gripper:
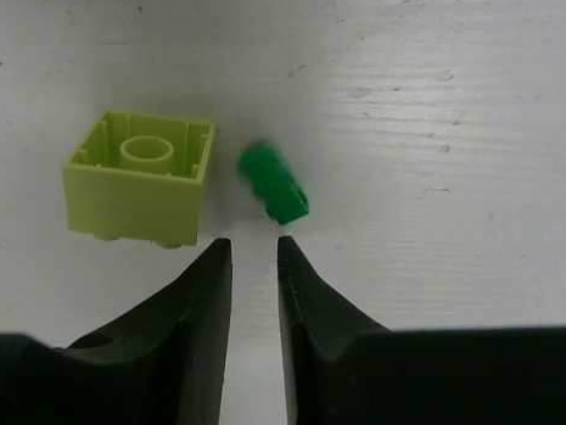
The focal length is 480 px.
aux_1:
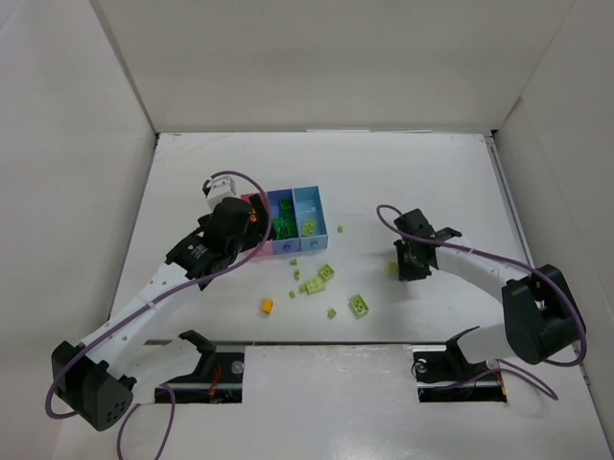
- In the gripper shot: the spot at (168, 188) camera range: 11.0 cm
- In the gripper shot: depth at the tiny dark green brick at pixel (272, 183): 14.2 cm
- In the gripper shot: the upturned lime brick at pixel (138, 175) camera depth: 10.8 cm
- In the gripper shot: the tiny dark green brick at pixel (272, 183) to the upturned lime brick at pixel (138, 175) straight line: 4.5 cm
